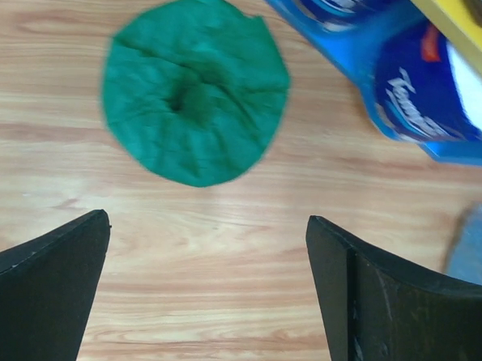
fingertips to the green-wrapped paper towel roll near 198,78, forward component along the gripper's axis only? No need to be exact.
4 inches

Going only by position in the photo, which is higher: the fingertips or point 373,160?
point 373,160

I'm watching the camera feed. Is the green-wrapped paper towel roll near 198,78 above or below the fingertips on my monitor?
above

